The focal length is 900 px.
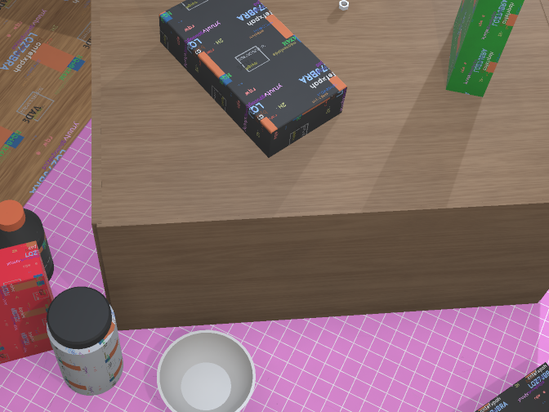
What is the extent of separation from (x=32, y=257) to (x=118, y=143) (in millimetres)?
133

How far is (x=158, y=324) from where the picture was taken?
3.220ft

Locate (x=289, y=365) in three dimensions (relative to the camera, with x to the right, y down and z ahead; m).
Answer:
(0.016, 0.173, 0.979)

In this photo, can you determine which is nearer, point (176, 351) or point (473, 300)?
point (176, 351)

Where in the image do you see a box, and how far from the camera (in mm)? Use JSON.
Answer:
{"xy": [253, 69], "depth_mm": 847}

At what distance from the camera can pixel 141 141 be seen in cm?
84.5

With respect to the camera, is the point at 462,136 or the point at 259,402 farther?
the point at 259,402

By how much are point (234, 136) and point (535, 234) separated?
0.311 meters

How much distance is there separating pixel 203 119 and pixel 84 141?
0.300m

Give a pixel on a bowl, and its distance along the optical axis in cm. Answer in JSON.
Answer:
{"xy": [206, 373], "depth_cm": 96.3}

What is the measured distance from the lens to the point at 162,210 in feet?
2.649

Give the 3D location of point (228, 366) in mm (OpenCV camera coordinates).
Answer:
(-49, 172, 965)

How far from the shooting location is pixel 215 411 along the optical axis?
3.080ft

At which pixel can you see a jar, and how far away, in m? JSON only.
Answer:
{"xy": [85, 340], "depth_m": 0.831}

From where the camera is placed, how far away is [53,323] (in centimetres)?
83.7

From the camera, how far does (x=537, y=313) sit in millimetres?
1034

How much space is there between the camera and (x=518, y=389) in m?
0.900

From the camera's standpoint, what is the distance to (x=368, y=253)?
0.890 metres

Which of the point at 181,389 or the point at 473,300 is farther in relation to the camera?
the point at 473,300

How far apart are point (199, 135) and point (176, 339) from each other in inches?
9.07
